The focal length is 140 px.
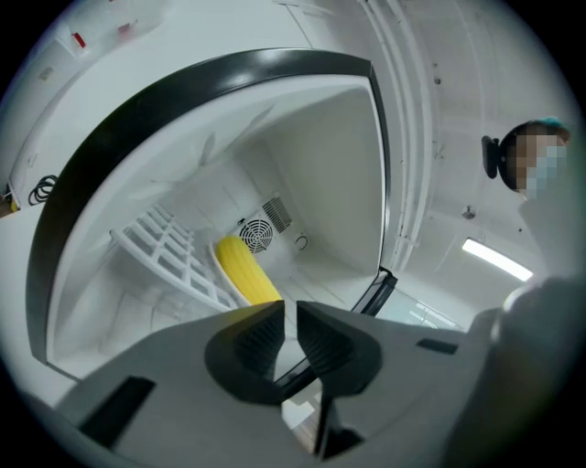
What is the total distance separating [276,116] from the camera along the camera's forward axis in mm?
105

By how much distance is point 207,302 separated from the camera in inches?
4.23

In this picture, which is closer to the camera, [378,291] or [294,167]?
[294,167]

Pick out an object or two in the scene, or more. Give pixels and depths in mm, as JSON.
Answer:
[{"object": "corn", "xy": [245, 271], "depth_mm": 181}]

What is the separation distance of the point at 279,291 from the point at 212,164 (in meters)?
0.342

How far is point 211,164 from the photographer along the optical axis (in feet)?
0.643

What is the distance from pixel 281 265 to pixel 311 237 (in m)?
0.122

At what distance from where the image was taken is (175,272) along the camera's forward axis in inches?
3.64

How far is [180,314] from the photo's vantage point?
0.741ft

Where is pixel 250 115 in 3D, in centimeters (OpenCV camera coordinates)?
(-2.5, -7.1, 6.6)

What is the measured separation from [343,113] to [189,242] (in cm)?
25.3

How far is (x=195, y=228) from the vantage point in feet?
0.735

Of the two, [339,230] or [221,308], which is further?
[339,230]

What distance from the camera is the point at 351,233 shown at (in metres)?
0.268

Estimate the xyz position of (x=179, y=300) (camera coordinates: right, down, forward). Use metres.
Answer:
(-0.247, 0.145, 0.236)

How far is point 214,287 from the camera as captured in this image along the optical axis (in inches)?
5.43

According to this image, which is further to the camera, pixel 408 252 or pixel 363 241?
pixel 408 252

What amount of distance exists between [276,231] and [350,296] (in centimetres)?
23.5
